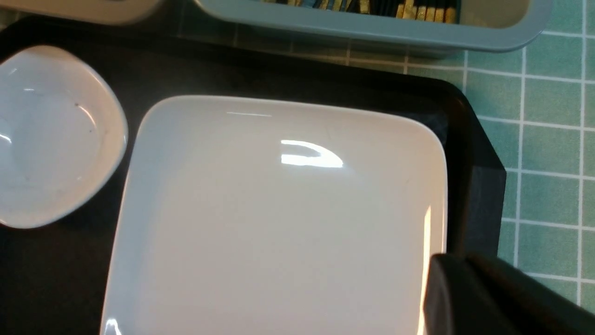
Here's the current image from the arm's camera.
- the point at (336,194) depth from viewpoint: 32.3 cm
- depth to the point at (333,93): 33.7 cm
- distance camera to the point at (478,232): 29.6 cm
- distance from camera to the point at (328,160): 32.7 cm
